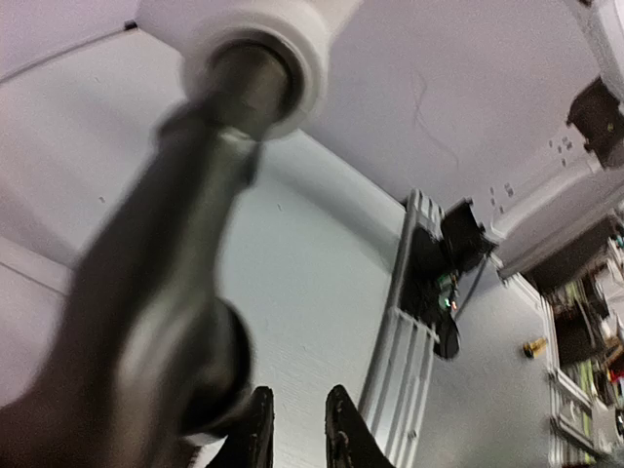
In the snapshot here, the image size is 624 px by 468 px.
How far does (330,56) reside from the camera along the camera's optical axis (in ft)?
1.801

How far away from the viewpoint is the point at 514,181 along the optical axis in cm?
37.4

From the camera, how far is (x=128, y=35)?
55.0cm

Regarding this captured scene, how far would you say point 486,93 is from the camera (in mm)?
484

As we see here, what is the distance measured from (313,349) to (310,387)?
0.156ft

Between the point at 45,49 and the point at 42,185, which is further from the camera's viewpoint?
the point at 45,49

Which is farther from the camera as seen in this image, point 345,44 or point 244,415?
point 345,44

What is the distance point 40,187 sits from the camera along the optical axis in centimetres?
31.1

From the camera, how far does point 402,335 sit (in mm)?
442

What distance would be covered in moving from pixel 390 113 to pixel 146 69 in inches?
18.04

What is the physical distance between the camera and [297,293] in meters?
0.414

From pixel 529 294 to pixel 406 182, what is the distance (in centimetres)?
48.3

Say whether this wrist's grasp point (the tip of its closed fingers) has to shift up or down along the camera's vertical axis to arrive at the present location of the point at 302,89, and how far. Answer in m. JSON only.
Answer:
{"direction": "up", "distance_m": 0.086}

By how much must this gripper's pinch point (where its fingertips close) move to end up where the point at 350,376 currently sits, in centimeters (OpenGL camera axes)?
(5.7, -13.1, -28.5)

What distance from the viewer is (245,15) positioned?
6.3cm

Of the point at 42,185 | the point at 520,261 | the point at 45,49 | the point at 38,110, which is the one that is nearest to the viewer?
the point at 42,185

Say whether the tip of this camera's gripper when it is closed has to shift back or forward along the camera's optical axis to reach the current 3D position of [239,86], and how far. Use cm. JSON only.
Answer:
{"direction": "back", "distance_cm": 2.3}

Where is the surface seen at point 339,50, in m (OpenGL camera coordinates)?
(0.064, 0.315, -0.528)

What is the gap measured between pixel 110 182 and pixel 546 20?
68.9 centimetres

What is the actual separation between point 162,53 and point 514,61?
657mm

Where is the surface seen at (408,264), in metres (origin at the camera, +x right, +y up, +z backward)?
(0.174, -0.060, -0.533)

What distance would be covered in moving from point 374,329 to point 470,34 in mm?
489

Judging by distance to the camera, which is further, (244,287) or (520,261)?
(520,261)

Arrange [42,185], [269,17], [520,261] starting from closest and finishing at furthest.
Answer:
[269,17] → [42,185] → [520,261]

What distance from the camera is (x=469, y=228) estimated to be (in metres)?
0.425

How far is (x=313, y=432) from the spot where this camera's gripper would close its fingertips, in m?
0.282

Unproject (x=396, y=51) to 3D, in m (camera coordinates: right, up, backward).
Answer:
(0.158, 0.303, -0.497)
